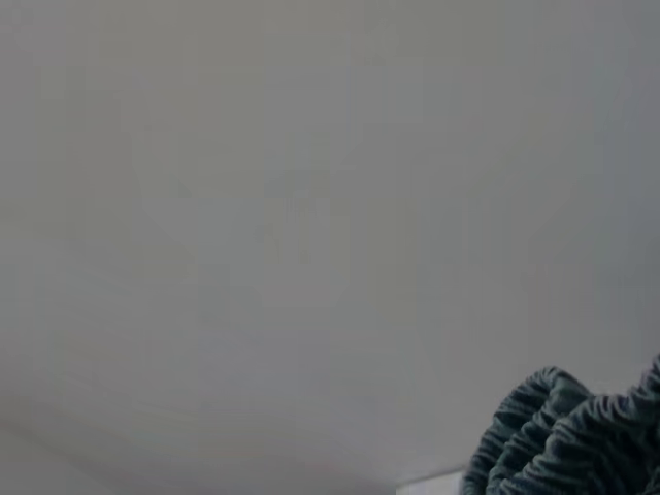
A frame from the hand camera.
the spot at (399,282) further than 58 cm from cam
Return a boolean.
false

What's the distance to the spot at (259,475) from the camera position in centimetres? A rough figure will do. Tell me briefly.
Maybe 60 cm.

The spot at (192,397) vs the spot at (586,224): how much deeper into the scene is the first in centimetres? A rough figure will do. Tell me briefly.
23 cm farther.

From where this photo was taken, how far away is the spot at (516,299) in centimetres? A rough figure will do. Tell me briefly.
That's 36 cm.

